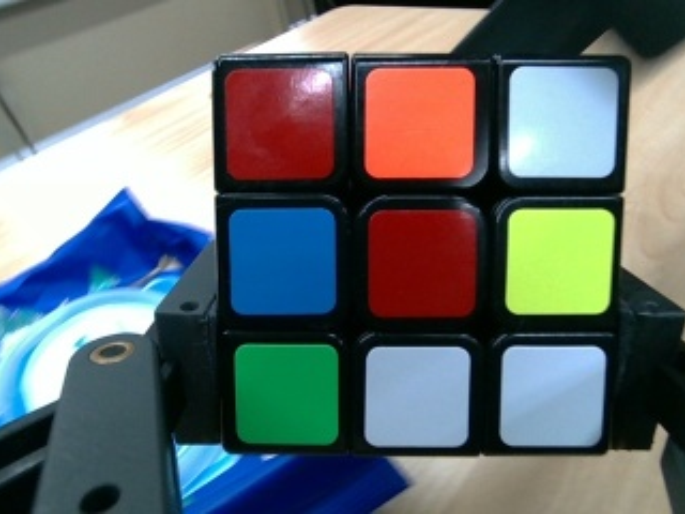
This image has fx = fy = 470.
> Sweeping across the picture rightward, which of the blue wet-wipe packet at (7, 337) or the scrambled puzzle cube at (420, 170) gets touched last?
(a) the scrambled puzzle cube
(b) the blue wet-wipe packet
a
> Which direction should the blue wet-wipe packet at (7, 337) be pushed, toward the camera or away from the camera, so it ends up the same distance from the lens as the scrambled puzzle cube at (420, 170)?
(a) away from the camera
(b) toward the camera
b
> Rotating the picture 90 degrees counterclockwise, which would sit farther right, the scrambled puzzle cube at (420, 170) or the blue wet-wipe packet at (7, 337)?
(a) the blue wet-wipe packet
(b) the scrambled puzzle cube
a
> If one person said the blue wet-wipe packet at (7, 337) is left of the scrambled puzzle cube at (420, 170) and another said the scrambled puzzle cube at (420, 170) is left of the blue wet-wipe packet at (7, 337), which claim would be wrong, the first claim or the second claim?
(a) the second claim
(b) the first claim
a
